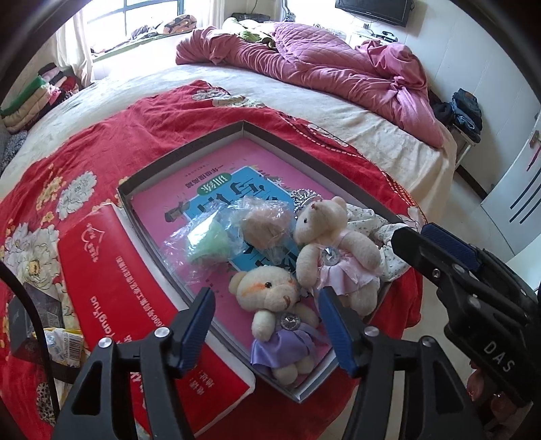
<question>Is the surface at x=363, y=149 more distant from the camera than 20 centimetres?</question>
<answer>Yes.</answer>
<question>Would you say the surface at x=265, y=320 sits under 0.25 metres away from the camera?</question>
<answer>Yes.</answer>
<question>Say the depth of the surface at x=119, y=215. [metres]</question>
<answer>0.139</answer>
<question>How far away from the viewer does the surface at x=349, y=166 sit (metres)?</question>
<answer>0.299</answer>
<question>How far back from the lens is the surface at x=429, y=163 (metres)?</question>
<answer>0.364</answer>
